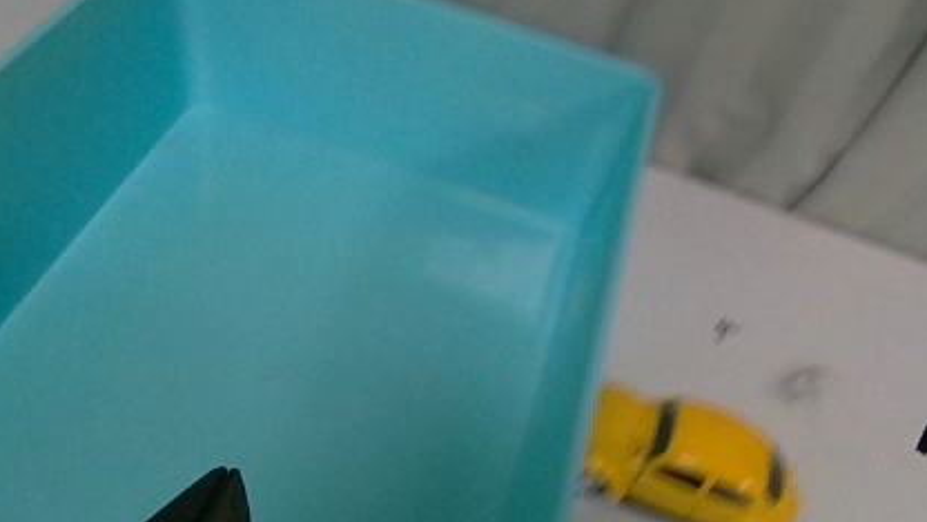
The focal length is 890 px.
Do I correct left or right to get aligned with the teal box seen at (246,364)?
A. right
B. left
B. left

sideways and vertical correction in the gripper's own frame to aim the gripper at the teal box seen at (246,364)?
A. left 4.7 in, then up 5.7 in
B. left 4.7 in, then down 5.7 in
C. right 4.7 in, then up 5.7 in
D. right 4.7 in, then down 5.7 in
B. left 4.7 in, then down 5.7 in

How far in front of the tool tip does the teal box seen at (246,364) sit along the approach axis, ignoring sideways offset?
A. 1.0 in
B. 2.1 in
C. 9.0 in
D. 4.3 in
C. 9.0 in

